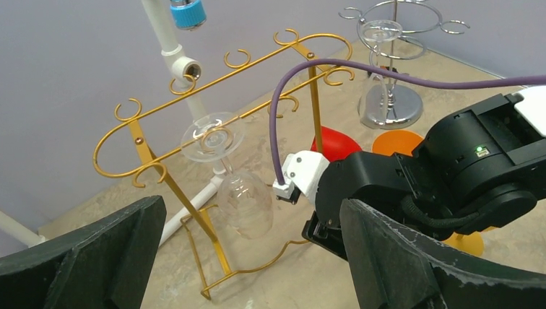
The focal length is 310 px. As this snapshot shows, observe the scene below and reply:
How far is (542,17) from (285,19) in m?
0.568

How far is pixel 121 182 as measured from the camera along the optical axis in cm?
76.6

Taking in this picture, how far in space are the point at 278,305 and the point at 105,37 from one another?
0.585 metres

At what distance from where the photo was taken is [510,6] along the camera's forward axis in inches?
28.07

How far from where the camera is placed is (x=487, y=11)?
758 mm

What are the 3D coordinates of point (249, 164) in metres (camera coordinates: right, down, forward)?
(-0.055, 0.023, 0.729)

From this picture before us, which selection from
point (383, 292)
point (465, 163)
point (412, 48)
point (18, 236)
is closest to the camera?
point (383, 292)

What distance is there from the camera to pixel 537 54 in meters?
0.719

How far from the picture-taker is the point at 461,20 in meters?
0.826

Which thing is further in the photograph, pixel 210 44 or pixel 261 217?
pixel 210 44

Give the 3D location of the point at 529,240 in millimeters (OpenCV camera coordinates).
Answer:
(421, 141, 515)

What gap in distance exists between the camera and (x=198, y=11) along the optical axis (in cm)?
35.1

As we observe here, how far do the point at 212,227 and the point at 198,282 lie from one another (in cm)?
10.3

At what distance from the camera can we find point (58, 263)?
71 millimetres

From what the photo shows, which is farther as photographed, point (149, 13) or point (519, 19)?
point (519, 19)

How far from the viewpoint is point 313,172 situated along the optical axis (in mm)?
329

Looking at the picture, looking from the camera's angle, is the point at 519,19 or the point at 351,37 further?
the point at 351,37

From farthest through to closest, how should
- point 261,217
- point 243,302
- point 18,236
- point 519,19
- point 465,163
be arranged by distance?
point 519,19 > point 18,236 > point 243,302 > point 261,217 > point 465,163

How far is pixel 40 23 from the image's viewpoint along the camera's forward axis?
0.518m

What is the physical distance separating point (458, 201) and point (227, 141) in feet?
0.680

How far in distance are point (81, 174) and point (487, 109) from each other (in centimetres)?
77.7

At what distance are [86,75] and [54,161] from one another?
0.687 feet

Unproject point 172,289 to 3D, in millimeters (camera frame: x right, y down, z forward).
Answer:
(-184, 247, 567)
